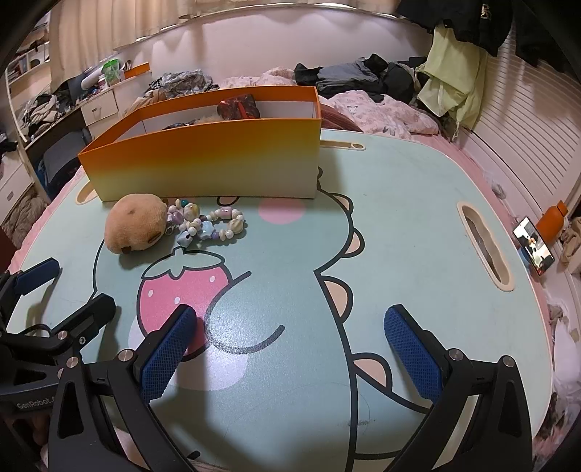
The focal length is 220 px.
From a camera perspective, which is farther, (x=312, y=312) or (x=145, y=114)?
(x=145, y=114)

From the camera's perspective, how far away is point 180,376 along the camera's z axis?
0.08 meters

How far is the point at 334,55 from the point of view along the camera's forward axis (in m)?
0.86

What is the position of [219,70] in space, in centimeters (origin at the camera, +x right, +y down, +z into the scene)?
(-35.4, -89.7, 87.2)

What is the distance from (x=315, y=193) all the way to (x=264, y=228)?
45 millimetres

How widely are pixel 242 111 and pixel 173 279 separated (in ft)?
0.51

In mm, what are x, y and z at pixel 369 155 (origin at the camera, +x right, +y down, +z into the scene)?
(84, -90, 208)

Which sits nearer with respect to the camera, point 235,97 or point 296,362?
point 296,362

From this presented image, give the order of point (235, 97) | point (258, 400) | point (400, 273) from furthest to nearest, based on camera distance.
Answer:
point (235, 97), point (400, 273), point (258, 400)

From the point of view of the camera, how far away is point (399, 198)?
0.16m

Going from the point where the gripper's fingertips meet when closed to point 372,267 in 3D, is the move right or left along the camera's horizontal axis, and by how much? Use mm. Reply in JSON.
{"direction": "right", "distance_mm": 48}

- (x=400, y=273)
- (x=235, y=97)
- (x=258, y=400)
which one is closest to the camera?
(x=258, y=400)

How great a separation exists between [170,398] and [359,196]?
0.18 metres

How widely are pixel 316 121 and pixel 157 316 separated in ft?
0.46

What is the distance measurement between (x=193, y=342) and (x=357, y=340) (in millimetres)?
80

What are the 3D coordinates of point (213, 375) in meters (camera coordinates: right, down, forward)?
(-0.034, 0.061, 0.085)

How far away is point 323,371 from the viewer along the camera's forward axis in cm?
8.7

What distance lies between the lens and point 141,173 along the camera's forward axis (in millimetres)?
138

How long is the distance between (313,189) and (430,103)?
2.375 ft

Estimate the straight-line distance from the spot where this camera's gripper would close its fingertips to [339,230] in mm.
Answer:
56

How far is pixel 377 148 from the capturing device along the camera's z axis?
0.717 ft

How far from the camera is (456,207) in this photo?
158mm

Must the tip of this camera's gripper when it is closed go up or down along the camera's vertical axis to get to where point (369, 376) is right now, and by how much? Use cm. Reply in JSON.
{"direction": "down", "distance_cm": 2.5}

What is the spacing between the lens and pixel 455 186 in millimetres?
179

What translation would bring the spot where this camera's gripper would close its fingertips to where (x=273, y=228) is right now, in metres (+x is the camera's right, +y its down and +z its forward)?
(-0.010, -0.045, 0.013)

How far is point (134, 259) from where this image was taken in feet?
0.41

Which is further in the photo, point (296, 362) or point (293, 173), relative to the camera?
point (293, 173)
